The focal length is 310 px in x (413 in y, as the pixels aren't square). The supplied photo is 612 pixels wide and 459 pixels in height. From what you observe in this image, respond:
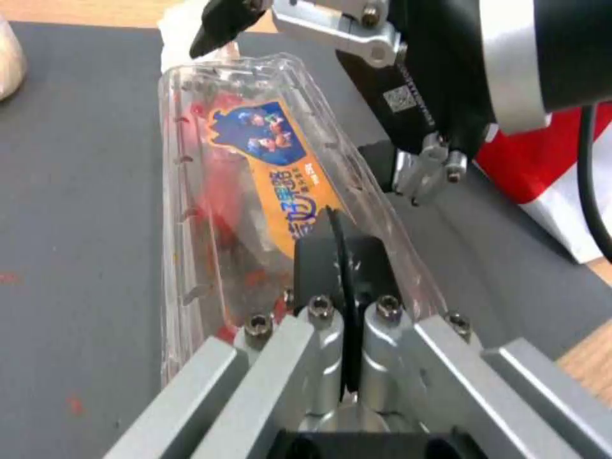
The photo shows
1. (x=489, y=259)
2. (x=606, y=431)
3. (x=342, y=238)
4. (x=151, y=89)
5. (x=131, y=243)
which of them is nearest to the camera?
(x=606, y=431)

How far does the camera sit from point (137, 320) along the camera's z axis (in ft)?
0.454

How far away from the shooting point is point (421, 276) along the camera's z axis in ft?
0.598

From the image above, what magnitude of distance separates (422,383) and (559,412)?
2.9 centimetres

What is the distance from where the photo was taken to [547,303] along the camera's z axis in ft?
0.625

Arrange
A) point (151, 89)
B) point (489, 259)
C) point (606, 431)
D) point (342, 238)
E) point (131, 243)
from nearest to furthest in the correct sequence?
point (606, 431) → point (342, 238) → point (131, 243) → point (489, 259) → point (151, 89)

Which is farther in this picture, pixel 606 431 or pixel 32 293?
pixel 32 293

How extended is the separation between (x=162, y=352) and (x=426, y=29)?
13.7cm

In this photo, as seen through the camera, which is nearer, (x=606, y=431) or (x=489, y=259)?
(x=606, y=431)

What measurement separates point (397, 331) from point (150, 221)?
0.143 metres

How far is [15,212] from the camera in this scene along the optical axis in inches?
6.34

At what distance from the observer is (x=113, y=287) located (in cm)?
14.6

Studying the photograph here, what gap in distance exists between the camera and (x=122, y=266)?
153 millimetres

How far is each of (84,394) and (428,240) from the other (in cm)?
19.0

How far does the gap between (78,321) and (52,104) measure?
0.523ft

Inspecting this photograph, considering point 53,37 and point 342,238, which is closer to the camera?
point 342,238

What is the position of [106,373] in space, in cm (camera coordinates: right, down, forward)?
(-7.8, 4.2, 12.2)

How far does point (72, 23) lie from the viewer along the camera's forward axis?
1.051ft

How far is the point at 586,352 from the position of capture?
0.566 feet

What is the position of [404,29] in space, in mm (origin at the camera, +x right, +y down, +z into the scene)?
(34, -51, 103)

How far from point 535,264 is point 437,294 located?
9.2cm

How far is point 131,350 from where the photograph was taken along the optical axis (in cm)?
13.0

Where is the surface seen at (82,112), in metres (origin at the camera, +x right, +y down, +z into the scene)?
(-0.161, -0.065, 0.223)
